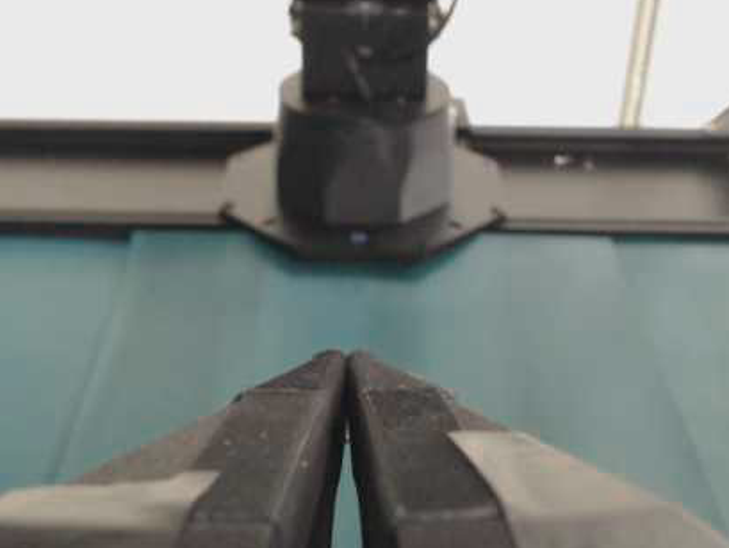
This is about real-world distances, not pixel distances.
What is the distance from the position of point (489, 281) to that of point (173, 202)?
0.227m

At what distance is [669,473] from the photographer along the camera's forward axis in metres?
0.539

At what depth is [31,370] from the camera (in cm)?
60.8

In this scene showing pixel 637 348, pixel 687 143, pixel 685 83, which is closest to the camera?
pixel 637 348

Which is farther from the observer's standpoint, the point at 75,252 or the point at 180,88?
the point at 180,88

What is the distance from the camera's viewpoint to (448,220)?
726mm

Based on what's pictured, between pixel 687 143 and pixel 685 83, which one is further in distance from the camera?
pixel 685 83

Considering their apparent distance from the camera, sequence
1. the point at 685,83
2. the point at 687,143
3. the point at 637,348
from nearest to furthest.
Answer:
1. the point at 637,348
2. the point at 687,143
3. the point at 685,83

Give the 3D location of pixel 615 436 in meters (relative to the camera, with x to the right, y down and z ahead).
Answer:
(0.125, 0.081, 0.562)

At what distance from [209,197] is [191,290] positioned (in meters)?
0.119

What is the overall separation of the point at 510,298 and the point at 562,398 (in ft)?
0.308

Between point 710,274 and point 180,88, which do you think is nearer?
point 710,274

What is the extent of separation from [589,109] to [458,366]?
0.810 m

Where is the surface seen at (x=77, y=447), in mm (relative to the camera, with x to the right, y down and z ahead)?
(-138, 83, 544)

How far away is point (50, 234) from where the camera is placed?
29.08 inches

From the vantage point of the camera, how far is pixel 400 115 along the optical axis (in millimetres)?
688

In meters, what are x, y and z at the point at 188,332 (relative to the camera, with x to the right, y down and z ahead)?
(-0.099, 0.033, 0.635)

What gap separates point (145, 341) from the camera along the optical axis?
2.060 ft

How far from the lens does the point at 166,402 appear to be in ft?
1.893

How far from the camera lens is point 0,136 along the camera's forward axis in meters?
0.853

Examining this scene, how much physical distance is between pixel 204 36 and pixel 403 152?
0.670m

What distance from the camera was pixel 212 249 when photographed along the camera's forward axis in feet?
2.356

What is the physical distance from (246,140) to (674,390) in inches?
14.97
